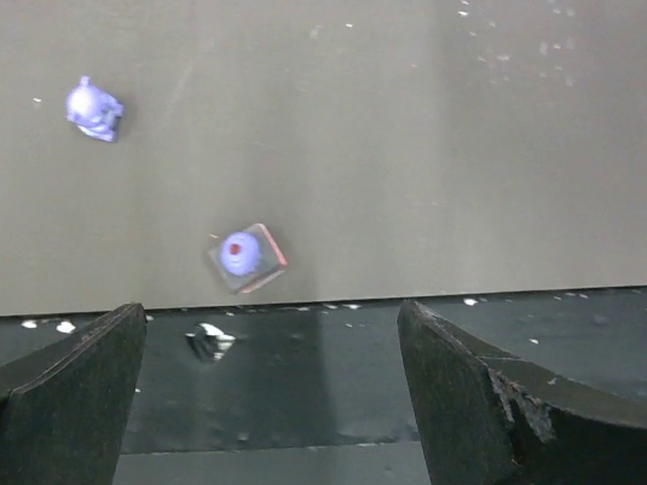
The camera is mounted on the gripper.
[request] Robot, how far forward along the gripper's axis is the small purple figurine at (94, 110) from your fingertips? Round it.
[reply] 10 centimeters.
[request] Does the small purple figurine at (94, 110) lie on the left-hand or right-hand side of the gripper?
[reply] My answer: left.
